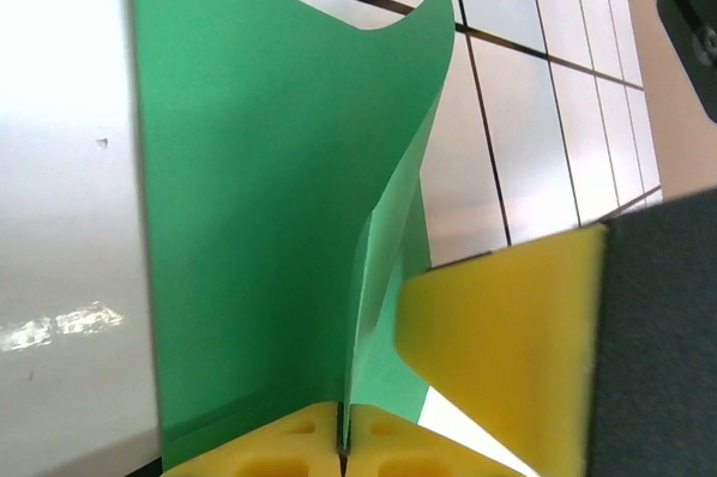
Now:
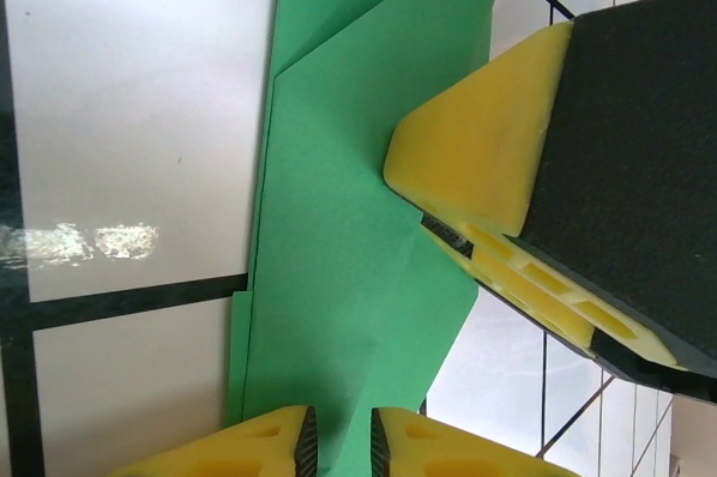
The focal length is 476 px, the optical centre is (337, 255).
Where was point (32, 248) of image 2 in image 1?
out of view
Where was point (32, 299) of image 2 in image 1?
out of view
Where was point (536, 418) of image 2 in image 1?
hidden
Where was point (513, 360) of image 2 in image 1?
hidden
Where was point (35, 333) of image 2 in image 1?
out of view
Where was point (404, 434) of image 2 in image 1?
on the gripper
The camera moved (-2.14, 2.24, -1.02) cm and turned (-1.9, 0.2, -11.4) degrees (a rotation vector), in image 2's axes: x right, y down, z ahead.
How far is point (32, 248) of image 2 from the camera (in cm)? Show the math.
In image 1: out of view, so can't triangulate
Depth ~ 6.5 cm
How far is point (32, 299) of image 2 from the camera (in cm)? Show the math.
In image 1: out of view, so can't triangulate
Depth ~ 6.5 cm
